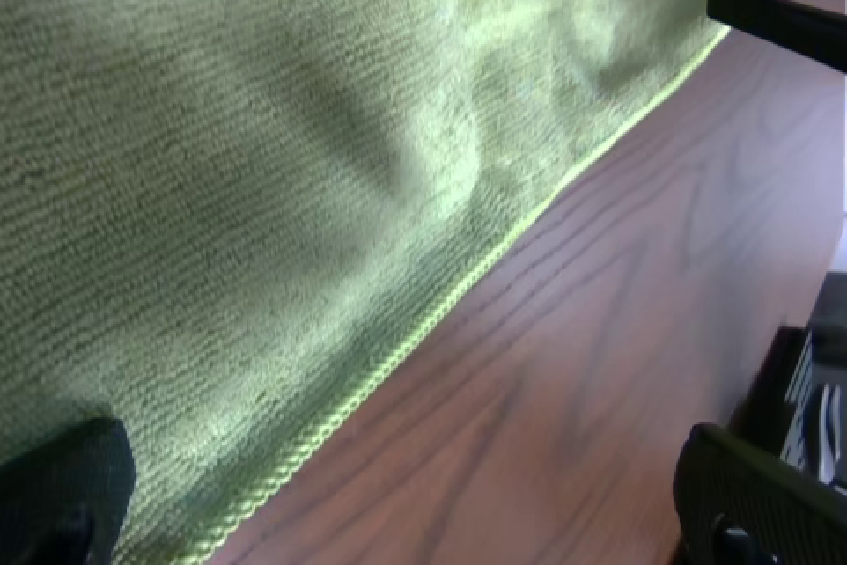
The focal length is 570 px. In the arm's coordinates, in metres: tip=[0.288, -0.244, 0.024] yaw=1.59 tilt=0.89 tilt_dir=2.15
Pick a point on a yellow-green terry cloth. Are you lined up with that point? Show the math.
Yellow-green terry cloth: at (206, 141)
Going straight down, the gripper lands at: (279, 409)
Offset right in the image ≈ -0.016 m
Offset up in the image ≈ 0.052 m
Image right, in the arm's axes = (cos(yaw), sin(yaw)) = (cos(1.59), sin(1.59)) = (-0.019, 1.000)
Image up, in the arm's axes = (-sin(yaw), cos(yaw)) = (-1.000, -0.019)
Move = offset right × image right + offset up × image up = -0.016 × (-0.019, 1.000) + 0.052 × (-1.000, -0.019) = (-0.052, -0.017) m
Goal = tip + move = (0.288, -0.244) + (-0.052, -0.017) = (0.236, -0.261) m
Length of the move = √((-0.052)² + (-0.017)²) = 0.055 m
Lined up (within 0.02 m)? 0.055 ≥ 0.02, so no
